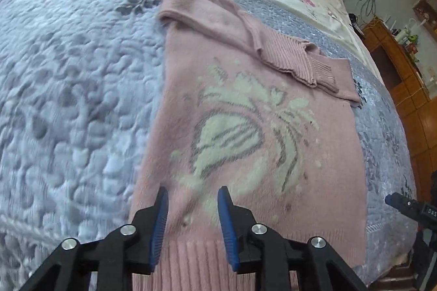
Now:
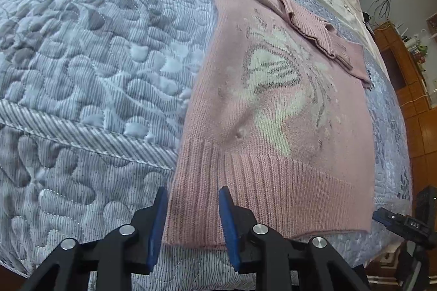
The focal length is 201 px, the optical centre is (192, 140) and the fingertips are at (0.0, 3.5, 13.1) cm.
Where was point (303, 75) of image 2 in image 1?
[267, 134]
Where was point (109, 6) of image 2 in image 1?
[49, 107]
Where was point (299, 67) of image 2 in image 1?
[263, 124]
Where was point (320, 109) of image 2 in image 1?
[289, 167]
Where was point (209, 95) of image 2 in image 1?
[148, 194]
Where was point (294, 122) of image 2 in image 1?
[248, 201]
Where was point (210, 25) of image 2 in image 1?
[155, 101]
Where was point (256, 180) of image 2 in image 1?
[202, 267]
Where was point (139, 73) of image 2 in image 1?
[82, 180]
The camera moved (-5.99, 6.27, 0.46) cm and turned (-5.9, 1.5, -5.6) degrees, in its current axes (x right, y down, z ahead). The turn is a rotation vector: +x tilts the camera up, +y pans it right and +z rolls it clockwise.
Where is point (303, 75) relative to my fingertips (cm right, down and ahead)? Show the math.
In image 1: (267, 134)
Lens distortion: too large to triangulate
Estimated depth ≈ 22.6 cm
Right of the camera ≈ 14.7 cm
Down from the camera ≈ -8.6 cm
From the fingertips = (right, down, depth) − fingertips = (14.7, -8.6, 22.6) − (0.0, 3.5, 13.1) = (14.7, -12.1, 9.5) cm
Between the fingers? no
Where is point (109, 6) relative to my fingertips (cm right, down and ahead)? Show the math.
In image 1: (49, 107)
Lens distortion: too large to triangulate
Estimated depth ≈ 14.4 cm
Right of the camera ≈ -7.8 cm
Down from the camera ≈ -12.5 cm
From the fingertips = (right, down, depth) − fingertips = (-7.8, -12.5, 14.4) − (0.0, 3.5, 13.1) = (-7.8, -16.0, 1.3) cm
Between the fingers? no
